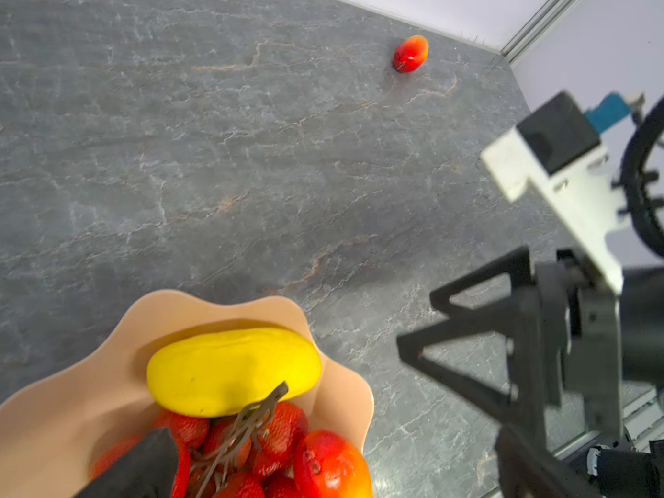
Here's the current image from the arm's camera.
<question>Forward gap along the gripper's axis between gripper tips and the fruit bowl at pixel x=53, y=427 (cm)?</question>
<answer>7.8 cm.</answer>
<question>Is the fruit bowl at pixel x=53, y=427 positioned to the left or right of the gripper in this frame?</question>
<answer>Left.</answer>
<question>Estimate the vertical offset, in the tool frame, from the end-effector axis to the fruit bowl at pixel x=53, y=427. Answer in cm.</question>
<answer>8.7 cm down.</answer>
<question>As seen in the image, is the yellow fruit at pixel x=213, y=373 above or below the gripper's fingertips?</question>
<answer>Above.</answer>
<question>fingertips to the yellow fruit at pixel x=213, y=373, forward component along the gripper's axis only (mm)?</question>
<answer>104 mm.</answer>
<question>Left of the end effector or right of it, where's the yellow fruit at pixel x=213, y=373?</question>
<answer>Left.</answer>
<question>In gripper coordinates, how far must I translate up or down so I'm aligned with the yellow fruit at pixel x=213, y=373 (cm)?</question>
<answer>7.2 cm down.</answer>
